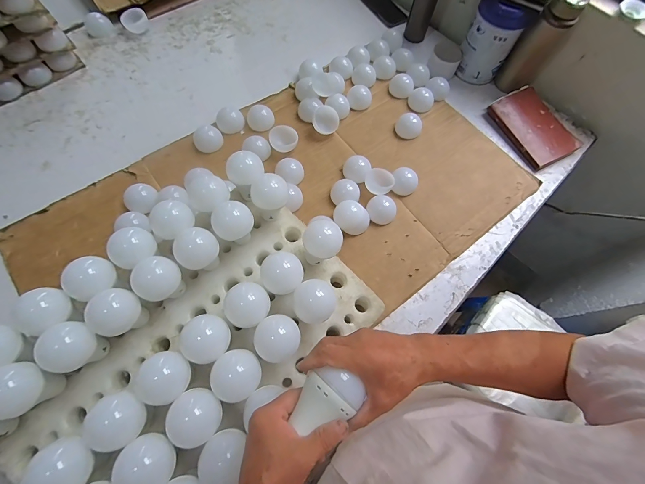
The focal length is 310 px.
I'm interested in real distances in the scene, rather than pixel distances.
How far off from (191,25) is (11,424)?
996mm

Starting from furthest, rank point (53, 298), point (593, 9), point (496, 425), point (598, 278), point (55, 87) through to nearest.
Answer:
point (598, 278) → point (55, 87) → point (593, 9) → point (53, 298) → point (496, 425)

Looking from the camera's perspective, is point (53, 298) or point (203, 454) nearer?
point (203, 454)

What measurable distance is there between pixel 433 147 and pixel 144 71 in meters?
0.78

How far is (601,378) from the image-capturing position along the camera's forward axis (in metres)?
0.30

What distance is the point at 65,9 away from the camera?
2.895ft

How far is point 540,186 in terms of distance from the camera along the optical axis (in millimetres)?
724

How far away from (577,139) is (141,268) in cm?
100.5

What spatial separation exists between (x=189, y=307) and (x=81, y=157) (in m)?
0.50

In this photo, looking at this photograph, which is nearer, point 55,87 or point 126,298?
point 126,298

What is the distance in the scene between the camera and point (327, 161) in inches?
29.04

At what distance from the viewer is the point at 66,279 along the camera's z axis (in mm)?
455

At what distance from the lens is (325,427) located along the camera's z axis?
12.37 inches

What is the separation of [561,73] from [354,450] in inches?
38.95

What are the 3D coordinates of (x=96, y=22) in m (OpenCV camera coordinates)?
(-0.626, -0.612, 0.857)

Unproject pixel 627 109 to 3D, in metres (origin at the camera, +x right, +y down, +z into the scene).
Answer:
(0.752, -0.328, 0.734)

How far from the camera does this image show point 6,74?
0.75 metres

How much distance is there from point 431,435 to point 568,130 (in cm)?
84.4

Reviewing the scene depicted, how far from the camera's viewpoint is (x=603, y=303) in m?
0.81

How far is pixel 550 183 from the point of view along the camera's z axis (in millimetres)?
736

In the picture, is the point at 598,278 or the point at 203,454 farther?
the point at 598,278

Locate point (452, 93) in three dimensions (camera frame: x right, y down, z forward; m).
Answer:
(0.361, -0.410, 0.833)

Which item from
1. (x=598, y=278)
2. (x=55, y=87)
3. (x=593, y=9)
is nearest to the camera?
(x=593, y=9)
